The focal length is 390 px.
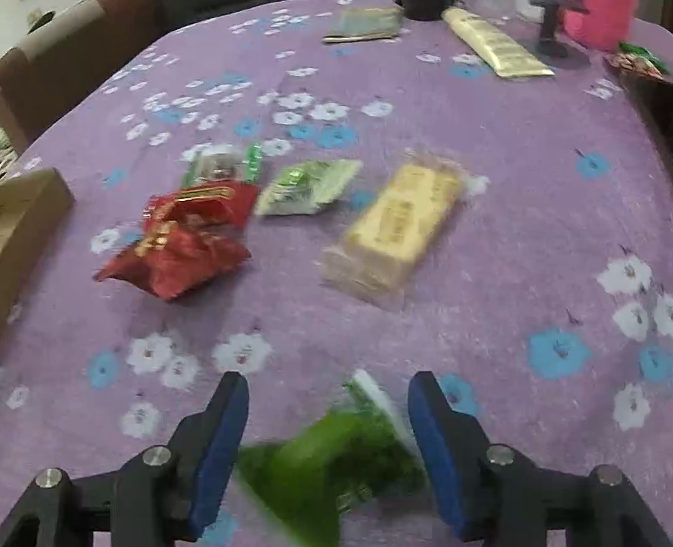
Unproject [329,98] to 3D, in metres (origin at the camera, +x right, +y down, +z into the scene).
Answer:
(-0.005, -0.133, 0.271)

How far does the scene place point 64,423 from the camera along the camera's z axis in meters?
0.147

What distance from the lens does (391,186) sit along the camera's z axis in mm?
189

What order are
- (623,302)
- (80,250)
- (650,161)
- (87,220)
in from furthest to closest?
(87,220) > (80,250) > (650,161) > (623,302)

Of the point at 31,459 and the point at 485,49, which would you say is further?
the point at 485,49

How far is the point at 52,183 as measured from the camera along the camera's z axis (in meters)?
0.243

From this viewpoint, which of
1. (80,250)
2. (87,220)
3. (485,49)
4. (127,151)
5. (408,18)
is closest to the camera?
(80,250)

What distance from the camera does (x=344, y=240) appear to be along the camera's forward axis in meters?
0.172

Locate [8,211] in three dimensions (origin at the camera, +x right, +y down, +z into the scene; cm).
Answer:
(-33.4, -6.5, 28.2)

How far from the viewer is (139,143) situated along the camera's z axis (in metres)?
0.299

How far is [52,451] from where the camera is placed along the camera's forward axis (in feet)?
0.451

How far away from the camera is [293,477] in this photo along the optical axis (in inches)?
3.52

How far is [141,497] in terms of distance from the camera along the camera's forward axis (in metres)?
0.057

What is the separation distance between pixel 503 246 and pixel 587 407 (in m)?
0.081

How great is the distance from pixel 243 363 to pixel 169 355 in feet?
0.129

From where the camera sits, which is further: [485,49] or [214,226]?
[485,49]

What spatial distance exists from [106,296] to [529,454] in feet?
0.729

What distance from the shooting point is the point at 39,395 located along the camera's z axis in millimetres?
159

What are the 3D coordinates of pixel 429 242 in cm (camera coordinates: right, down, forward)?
(4.2, -1.4, 17.2)

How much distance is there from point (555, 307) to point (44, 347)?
0.889 feet

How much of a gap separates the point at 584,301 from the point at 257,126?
23.7 cm

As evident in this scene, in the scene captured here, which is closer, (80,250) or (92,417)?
(92,417)

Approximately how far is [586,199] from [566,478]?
0.158 m
